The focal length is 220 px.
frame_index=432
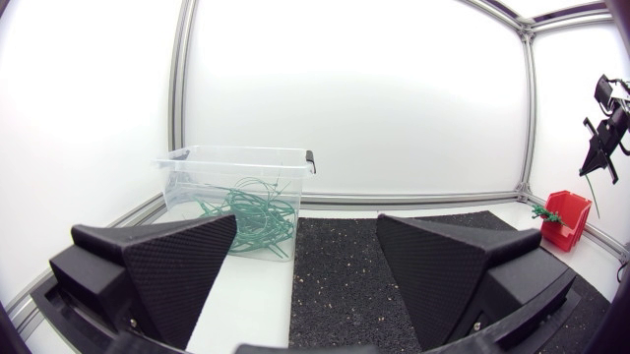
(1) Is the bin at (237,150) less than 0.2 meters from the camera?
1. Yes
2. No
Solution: 2
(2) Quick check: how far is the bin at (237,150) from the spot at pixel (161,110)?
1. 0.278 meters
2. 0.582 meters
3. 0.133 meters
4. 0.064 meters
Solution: 1
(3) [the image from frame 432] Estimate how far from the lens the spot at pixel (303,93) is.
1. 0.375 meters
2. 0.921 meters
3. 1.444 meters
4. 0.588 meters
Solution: 4
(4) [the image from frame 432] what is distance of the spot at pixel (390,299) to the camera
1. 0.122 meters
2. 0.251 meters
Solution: 2
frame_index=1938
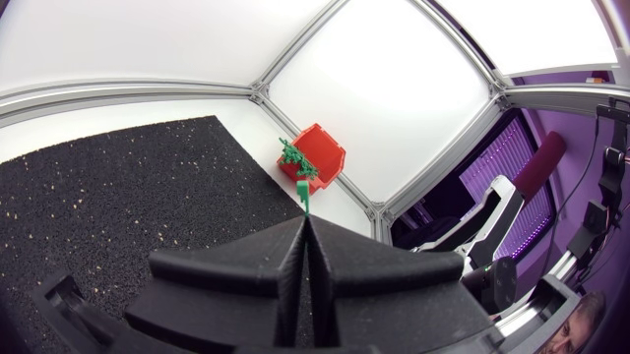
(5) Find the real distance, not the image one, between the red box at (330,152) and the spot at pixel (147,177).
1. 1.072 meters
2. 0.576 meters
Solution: 2
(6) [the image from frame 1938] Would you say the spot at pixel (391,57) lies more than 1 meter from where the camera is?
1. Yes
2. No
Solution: 2
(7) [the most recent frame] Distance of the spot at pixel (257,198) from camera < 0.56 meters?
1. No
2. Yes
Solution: 2
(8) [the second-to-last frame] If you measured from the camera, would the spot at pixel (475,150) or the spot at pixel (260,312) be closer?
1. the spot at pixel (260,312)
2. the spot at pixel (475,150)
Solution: 1
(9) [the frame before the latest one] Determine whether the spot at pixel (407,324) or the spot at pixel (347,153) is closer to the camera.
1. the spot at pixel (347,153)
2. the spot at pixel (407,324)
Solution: 2
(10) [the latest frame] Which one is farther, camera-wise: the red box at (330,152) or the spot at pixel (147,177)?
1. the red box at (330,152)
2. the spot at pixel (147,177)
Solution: 1
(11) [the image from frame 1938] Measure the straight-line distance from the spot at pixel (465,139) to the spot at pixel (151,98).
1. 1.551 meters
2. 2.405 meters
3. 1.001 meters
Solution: 3
